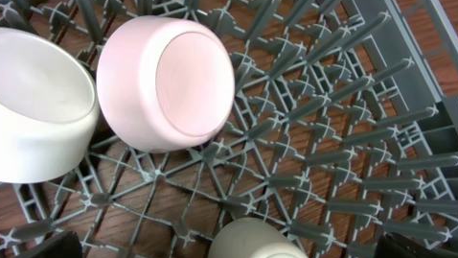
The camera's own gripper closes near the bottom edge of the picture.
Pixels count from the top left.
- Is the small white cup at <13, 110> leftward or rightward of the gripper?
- To reach the small white cup at <13, 110>, the hand has to go left.
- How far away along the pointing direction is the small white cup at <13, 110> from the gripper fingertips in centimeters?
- Ignoring sideways offset, the small white cup at <13, 110> is ahead of the fingertips along the gripper's axis by 10.7 cm.
